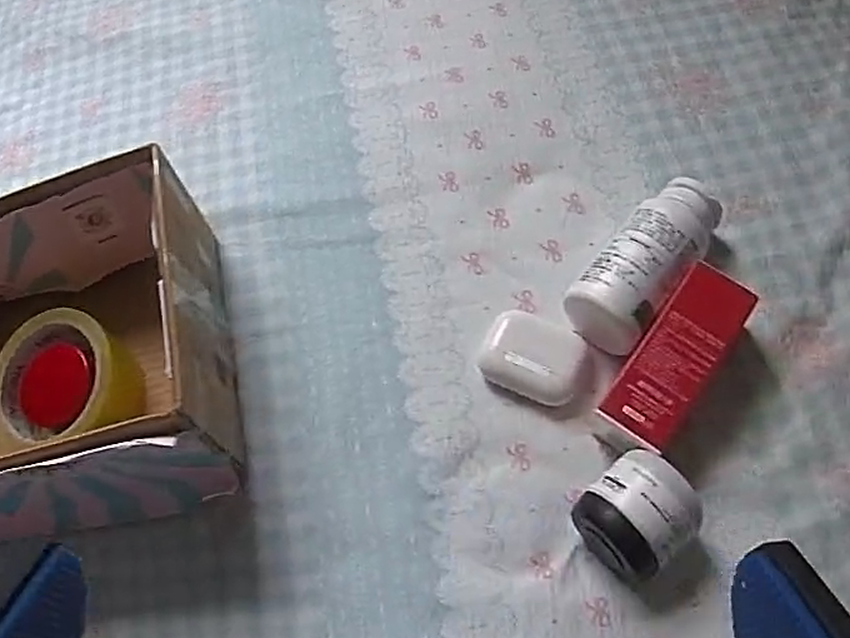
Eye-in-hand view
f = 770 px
Q1. Suppose the camera faces due south. Is the white bottle at (x=614, y=302) on the east or west side of the yellow tape roll?
A1. west

Q2. If the arm was aimed at the white bottle at (x=614, y=302) but stopped at the yellow tape roll, on which side of its target did it miss, left or right?
A2. left

